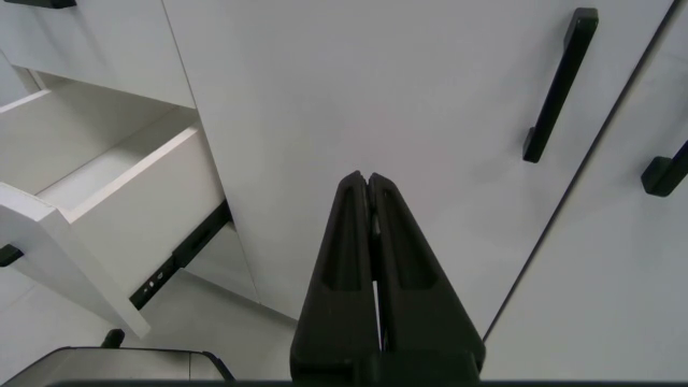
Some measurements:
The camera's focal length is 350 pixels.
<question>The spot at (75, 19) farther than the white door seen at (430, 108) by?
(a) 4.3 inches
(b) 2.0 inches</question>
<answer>(a) 4.3 inches</answer>
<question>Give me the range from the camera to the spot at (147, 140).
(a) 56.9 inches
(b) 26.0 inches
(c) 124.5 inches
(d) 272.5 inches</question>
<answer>(b) 26.0 inches</answer>
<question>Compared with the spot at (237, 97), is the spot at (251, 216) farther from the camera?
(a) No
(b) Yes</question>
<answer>(b) Yes</answer>
